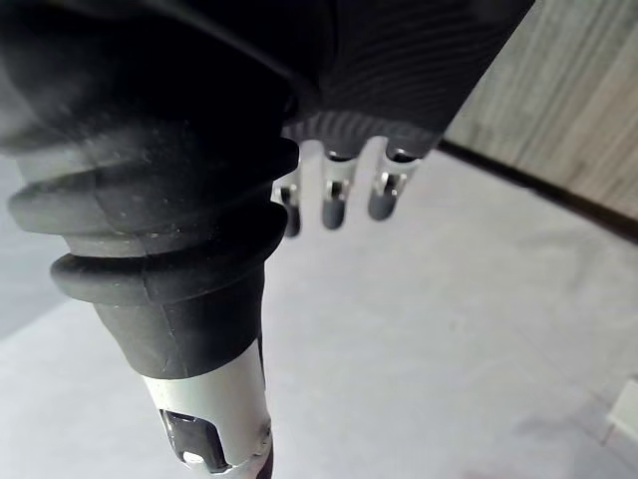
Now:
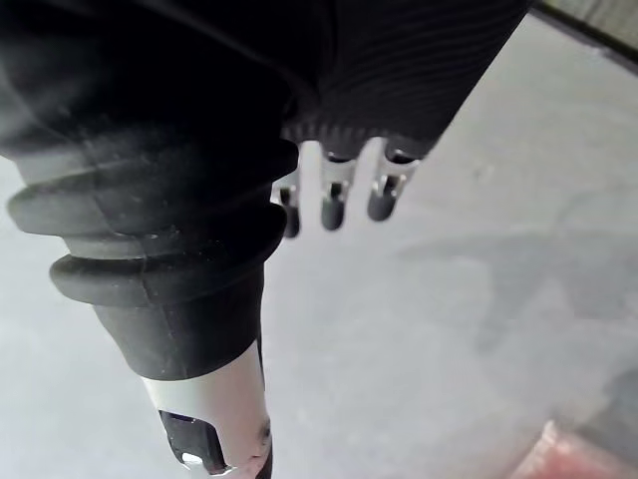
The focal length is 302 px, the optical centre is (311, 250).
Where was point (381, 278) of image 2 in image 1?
[408, 395]
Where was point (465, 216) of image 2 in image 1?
[453, 337]
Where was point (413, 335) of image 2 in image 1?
[435, 434]
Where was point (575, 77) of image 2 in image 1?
[515, 204]
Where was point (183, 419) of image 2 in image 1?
on the gripper
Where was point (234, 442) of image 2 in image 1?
on the gripper
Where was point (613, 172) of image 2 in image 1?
[551, 282]
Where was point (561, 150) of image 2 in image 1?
[511, 271]
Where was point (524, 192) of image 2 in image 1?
[490, 311]
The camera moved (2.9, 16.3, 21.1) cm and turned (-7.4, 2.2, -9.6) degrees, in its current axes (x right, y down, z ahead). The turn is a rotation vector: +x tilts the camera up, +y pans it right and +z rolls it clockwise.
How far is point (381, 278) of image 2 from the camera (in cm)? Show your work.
In image 1: (408, 395)
Lens distortion: small
Without the rotation = (408, 395) rotated by (7.4, -2.2, 9.6) degrees = (370, 361)
Shift in y = 361 - 278 = 83 px
Pixels from centre = 361 - 250 = 111 px
Depth = (focal length · move down - pixels from centre · move ahead) / shift = (302 · 16.3 - 111 · 21.1) / 83 = (4922.6 - 2342.1) / 83 = 2580.5 / 83 = 31.1 cm
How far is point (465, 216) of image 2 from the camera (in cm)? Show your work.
In image 1: (453, 337)
Lens distortion: small
Without the rotation = (453, 337) rotated by (7.4, -2.2, 9.6) degrees = (422, 315)
Shift in y = 315 - 216 = 99 px
Pixels from centre = 315 - 250 = 65 px
Depth = (focal length · move down - pixels from centre · move ahead) / shift = (302 · 16.3 - 65 · 21.1) / 99 = (4922.6 - 1371.5) / 99 = 3551.1 / 99 = 35.9 cm
